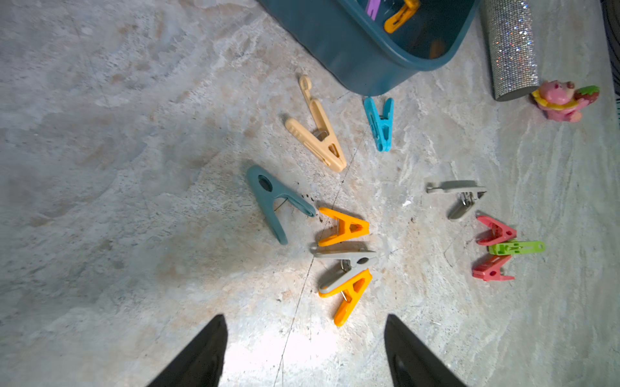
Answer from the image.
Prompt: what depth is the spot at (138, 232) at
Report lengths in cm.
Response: About 14 cm

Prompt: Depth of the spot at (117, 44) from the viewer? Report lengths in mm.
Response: About 142 mm

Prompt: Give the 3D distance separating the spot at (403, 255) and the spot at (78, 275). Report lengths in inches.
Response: About 9 in

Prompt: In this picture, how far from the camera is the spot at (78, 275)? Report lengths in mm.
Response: About 125 mm

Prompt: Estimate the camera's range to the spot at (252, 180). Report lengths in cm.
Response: About 16 cm

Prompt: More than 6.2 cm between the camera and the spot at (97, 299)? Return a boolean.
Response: True

